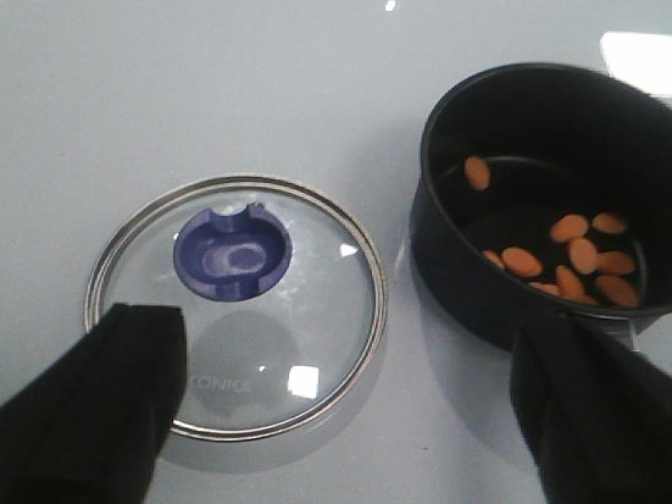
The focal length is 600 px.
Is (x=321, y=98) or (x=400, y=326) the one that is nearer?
(x=400, y=326)

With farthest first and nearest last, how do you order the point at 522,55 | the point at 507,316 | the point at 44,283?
the point at 522,55, the point at 44,283, the point at 507,316

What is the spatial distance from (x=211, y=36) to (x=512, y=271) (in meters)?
0.301

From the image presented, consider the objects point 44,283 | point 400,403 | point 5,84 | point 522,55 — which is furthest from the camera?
point 522,55

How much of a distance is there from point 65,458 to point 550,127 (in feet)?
1.245

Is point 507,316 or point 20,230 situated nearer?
point 507,316

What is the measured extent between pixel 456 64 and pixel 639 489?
0.448 meters

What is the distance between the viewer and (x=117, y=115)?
1.421 feet

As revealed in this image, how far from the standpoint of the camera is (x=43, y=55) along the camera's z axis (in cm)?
45.9

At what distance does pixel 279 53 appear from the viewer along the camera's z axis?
0.475 metres

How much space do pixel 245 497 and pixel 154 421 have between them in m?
0.242

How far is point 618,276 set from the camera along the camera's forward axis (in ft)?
1.249

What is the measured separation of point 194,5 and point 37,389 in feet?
1.571

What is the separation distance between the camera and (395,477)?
1.050 feet

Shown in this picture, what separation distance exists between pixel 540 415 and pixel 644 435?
0.056ft

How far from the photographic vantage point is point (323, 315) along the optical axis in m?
0.366

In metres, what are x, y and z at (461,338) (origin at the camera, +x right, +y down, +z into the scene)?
(0.075, 0.052, 0.361)

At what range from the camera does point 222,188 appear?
40.3 centimetres

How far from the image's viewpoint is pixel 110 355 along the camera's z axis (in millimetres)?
91

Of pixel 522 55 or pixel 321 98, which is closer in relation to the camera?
pixel 321 98

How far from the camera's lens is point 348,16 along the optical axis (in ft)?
1.649

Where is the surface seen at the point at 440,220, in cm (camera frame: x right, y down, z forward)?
(5.4, -1.6, 30.6)

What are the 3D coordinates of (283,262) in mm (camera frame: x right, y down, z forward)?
(-28, 6, 316)
